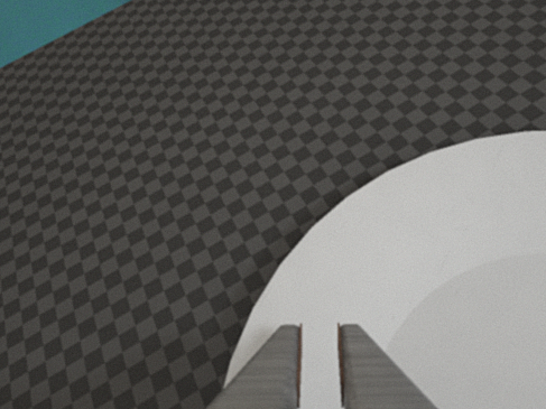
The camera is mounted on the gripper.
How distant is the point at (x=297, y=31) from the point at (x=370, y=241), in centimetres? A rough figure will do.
18 centimeters.
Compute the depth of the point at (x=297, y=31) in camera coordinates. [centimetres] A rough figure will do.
34 centimeters.
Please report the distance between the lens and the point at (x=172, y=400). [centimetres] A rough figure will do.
22 centimeters.
